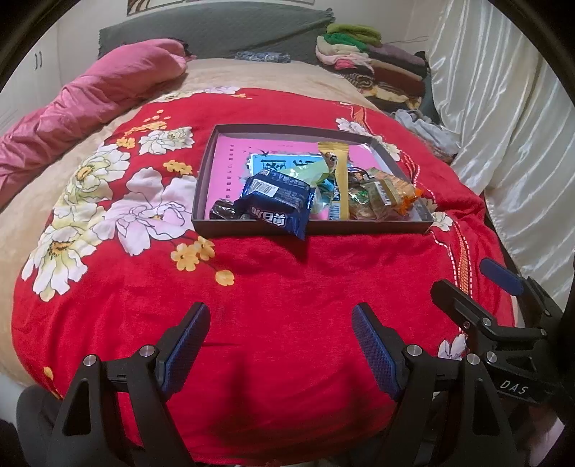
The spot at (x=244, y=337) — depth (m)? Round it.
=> 0.17 m
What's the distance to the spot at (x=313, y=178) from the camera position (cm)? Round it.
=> 26 cm
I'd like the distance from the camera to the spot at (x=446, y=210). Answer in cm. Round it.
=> 33 cm
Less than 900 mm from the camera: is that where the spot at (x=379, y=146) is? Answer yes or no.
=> Yes
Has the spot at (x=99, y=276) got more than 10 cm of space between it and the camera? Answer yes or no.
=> Yes
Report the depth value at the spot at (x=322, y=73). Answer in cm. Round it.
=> 108 cm
